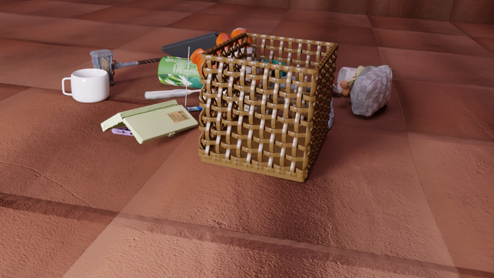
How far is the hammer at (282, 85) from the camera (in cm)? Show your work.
Edge pixels: (244, 106), (331, 126)
True size across the line of sight: about 22.0 cm
Size in the image = sqrt((331 - 244)^2 + (126 - 106)^2) = 89 px
Focal length: about 460 px
Distance = focal length * true size / size in the image = 460 * 22.0 / 89 = 113.7 cm
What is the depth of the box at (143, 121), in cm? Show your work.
Edge pixels: (102, 130), (187, 109)
True size across the line of sight: about 19.2 cm
Size in the image = sqrt((187 - 102)^2 + (130 - 109)^2) = 88 px
Distance = focal length * true size / size in the image = 460 * 19.2 / 88 = 100.4 cm
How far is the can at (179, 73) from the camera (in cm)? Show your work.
Edge pixels: (157, 72), (200, 77)
True size across the line of sight: about 12.6 cm
Size in the image = sqrt((200 - 157)^2 + (77 - 72)^2) = 43 px
Distance = focal length * true size / size in the image = 460 * 12.6 / 43 = 134.8 cm
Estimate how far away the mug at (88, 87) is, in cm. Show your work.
Edge pixels: (61, 85), (109, 85)
True size across the line of sight: about 12.4 cm
Size in the image = 109 - 61 = 48 px
Distance = focal length * true size / size in the image = 460 * 12.4 / 48 = 118.8 cm
